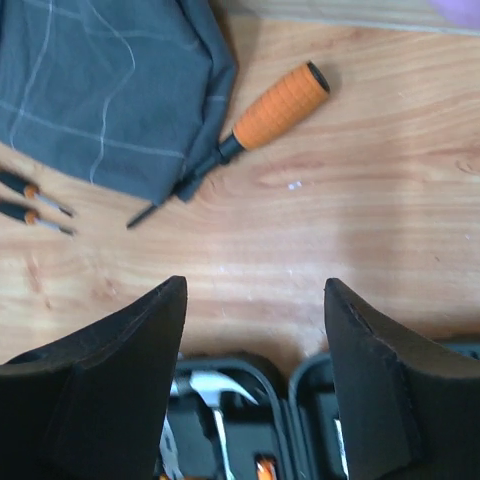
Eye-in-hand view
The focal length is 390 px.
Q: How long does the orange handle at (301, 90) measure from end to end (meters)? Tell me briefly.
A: The maximum extent of the orange handle at (301, 90) is roughly 0.063 metres.
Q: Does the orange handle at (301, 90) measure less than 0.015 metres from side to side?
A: no
